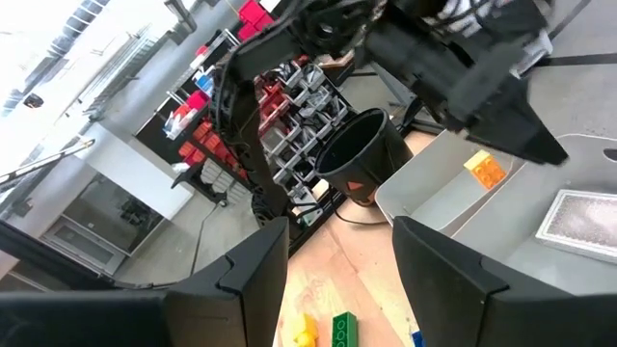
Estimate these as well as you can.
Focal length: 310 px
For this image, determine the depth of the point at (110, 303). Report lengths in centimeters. 3.5 centimeters
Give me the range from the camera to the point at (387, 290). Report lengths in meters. 0.471 meters
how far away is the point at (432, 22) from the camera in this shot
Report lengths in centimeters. 28.2 centimeters
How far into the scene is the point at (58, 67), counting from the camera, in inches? 133.5 inches
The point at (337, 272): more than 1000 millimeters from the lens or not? No
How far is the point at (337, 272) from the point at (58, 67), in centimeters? 420.4 centimeters
